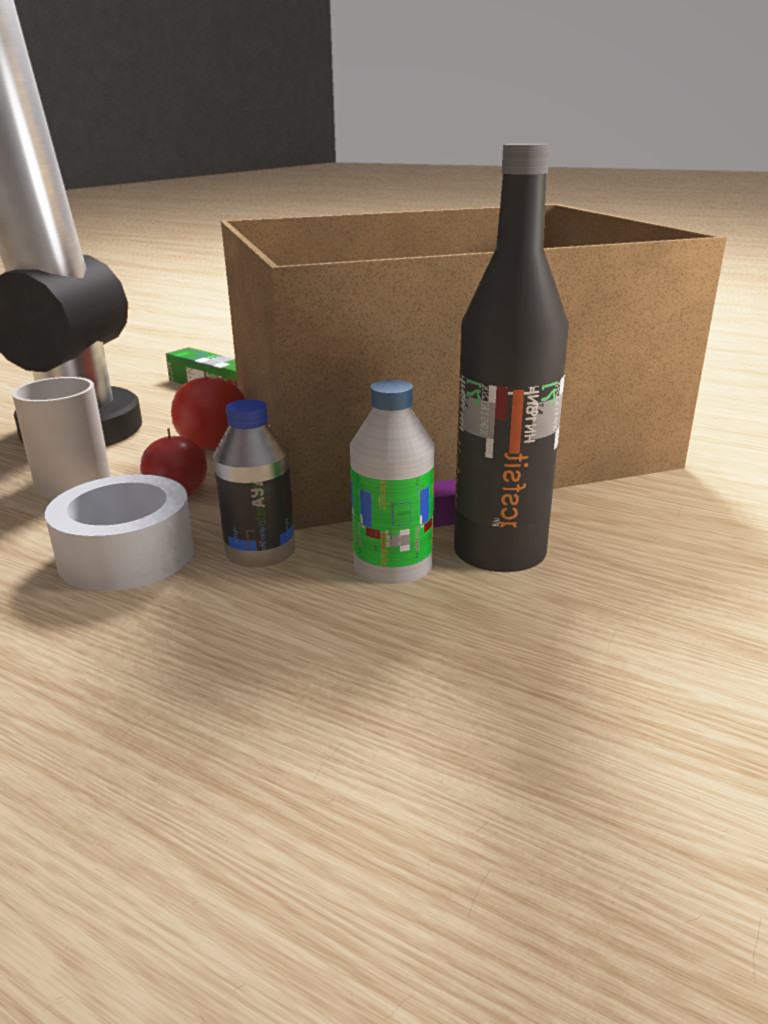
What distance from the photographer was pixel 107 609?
1.858ft

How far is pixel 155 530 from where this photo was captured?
1.914ft

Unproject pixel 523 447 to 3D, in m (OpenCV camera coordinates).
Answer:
(0.100, -0.046, 0.558)

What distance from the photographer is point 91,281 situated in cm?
81.0

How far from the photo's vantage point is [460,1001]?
0.314 m

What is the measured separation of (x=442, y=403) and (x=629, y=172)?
14.279ft

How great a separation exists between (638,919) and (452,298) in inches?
17.83

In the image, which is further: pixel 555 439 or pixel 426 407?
pixel 426 407

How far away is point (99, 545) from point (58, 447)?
0.601 feet

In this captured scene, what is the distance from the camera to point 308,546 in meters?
0.645

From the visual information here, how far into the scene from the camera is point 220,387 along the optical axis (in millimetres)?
801

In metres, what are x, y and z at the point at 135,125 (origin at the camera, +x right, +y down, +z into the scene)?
(-1.299, -2.021, 4.053)

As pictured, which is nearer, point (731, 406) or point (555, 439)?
point (555, 439)

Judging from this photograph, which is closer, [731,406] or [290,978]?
[290,978]

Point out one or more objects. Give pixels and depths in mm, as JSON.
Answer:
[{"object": "bottle", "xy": [511, 383], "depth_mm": 536}]

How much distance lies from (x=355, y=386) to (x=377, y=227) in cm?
32.6

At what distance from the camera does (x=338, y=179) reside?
4173mm

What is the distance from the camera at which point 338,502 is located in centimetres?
67.2
